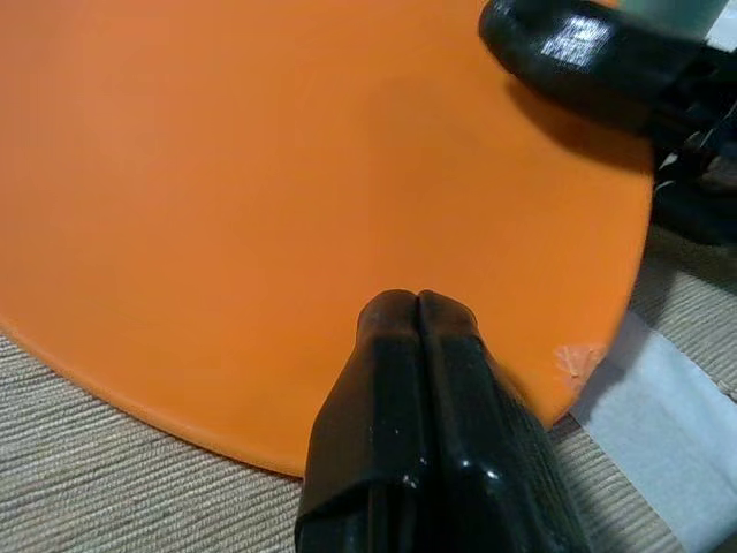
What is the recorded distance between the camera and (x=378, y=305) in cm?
9.2

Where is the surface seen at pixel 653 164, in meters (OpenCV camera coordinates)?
(0.088, -0.035, 0.146)

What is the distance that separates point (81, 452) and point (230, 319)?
37 mm

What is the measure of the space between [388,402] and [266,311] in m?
0.05

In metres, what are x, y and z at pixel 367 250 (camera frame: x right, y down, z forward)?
(-0.001, -0.007, 0.118)

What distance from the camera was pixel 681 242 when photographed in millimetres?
159

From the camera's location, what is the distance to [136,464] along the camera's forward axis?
0.09m

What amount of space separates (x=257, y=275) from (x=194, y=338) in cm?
2.0

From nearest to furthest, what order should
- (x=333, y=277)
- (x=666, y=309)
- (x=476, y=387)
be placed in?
1. (x=476, y=387)
2. (x=333, y=277)
3. (x=666, y=309)

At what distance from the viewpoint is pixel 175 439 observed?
91 mm

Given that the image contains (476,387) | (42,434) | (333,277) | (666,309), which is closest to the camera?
(476,387)

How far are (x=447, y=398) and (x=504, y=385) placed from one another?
0.036ft

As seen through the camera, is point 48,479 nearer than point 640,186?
Yes

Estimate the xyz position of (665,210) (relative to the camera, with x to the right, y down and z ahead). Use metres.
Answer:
(0.090, -0.020, 0.142)

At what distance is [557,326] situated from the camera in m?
0.12

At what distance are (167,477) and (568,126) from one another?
0.491 feet

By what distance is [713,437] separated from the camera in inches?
4.28

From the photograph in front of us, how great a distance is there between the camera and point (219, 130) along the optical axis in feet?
0.43

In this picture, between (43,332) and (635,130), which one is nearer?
(43,332)

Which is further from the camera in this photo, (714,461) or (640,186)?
(640,186)

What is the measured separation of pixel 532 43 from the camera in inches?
5.41

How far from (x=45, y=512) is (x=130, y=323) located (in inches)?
1.50

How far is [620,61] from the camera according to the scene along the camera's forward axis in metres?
0.13
